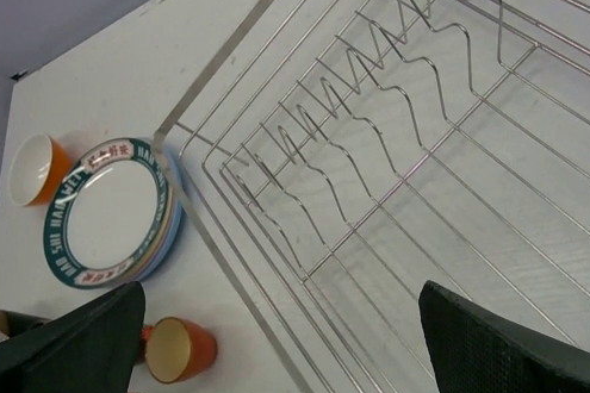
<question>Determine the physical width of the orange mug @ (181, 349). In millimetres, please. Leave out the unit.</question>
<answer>68</answer>
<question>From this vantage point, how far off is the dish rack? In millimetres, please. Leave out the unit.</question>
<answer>420</answer>
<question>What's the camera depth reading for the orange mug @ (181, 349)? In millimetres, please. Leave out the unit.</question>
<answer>452</answer>
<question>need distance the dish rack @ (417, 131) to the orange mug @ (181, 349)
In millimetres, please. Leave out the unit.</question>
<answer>301</answer>
